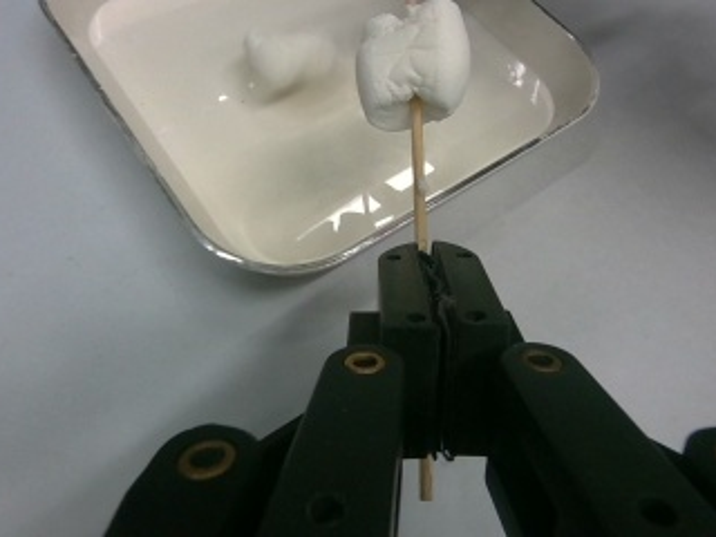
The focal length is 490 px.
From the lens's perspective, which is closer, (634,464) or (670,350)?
(634,464)

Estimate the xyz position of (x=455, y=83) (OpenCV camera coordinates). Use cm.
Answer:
(2.3, -4.3, 11.3)

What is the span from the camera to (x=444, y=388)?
0.080 m

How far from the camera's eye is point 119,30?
0.573 feet

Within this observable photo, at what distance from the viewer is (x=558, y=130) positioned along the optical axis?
0.161m

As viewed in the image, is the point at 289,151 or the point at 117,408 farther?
the point at 289,151

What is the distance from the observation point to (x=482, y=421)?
7.9 centimetres

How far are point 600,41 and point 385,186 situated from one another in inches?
5.06

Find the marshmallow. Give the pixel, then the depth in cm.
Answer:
(412,66), 11.1 cm

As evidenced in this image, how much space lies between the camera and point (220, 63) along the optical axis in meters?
0.173

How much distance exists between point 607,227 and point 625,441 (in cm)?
12.4

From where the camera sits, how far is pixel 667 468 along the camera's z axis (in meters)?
0.051

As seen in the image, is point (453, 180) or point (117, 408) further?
point (453, 180)

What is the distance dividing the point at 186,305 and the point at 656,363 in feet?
0.453

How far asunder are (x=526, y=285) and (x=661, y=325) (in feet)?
0.144

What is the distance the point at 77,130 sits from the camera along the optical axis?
0.517ft

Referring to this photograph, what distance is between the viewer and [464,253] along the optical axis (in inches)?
3.94

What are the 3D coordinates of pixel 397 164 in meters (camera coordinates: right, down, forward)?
(0.013, -0.035, 0.161)
